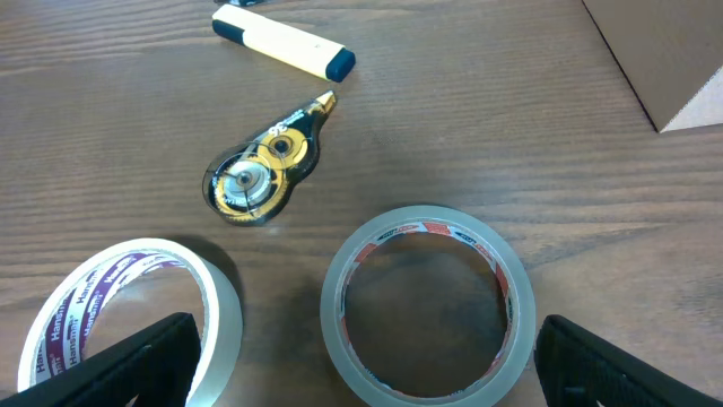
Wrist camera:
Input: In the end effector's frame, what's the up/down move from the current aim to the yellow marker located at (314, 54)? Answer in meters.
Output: up: 0.054
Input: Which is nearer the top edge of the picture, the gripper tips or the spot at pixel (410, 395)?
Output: the gripper tips
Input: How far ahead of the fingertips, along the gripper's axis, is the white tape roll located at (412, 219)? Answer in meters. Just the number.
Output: 0.088
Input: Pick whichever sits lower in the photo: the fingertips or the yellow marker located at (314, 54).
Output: the fingertips
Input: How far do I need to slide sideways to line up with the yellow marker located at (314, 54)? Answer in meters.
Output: left: 0.032
